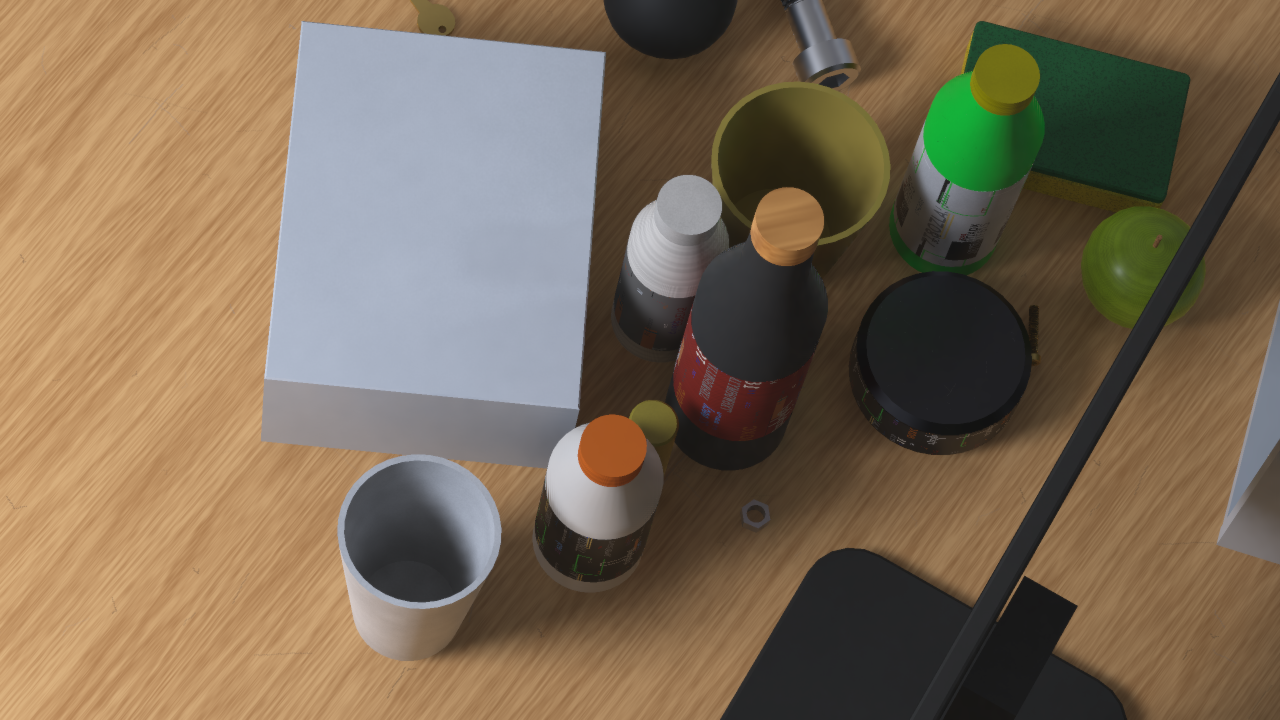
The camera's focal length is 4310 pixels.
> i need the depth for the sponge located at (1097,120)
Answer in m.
2.12
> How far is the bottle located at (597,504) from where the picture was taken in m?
1.94
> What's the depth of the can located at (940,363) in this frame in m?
2.06
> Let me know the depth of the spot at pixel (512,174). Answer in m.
2.02
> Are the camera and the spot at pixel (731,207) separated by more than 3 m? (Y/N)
N
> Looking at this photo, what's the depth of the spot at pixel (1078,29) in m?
2.17
